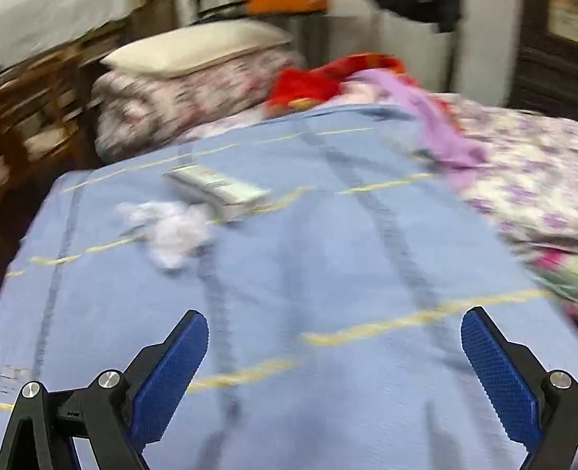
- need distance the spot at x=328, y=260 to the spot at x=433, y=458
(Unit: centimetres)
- 15.1 cm
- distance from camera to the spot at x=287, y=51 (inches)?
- 48.2 in
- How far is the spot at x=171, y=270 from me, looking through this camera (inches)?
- 9.5 in
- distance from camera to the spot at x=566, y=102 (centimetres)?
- 76.8 cm
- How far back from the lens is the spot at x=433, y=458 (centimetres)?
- 12.0 cm
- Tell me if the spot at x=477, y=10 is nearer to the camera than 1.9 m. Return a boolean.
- true
